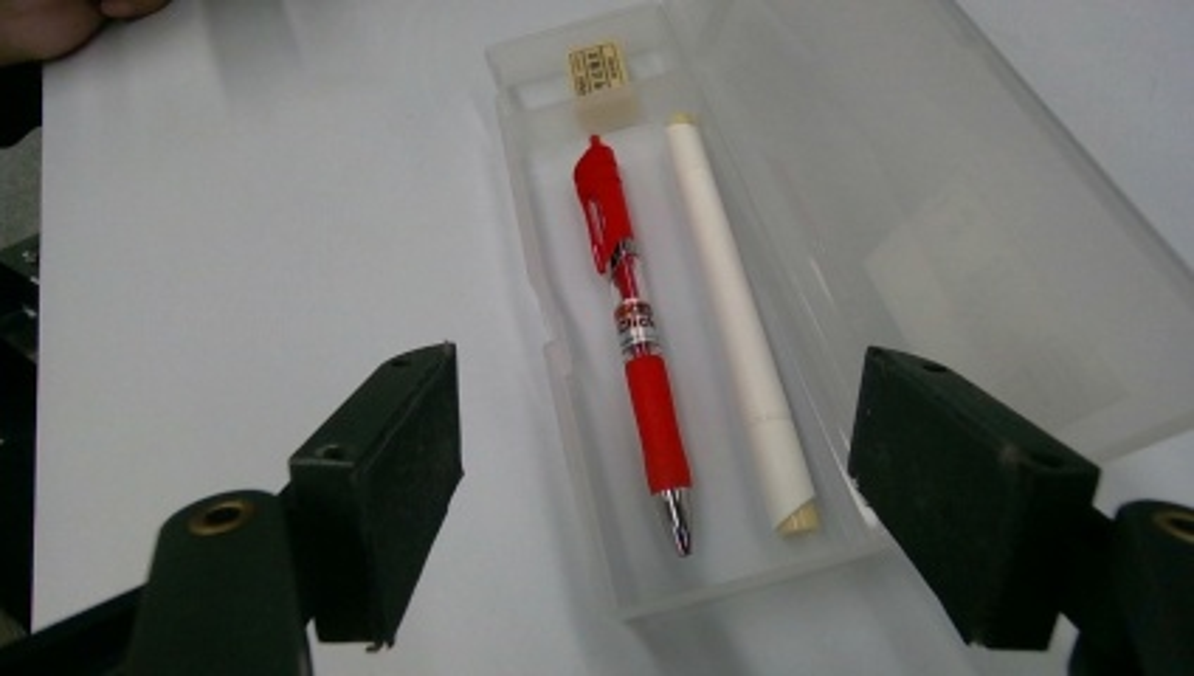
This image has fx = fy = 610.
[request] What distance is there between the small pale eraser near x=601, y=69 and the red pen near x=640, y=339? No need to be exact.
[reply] 0.12 meters
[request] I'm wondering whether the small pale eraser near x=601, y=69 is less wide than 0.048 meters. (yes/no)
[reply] yes
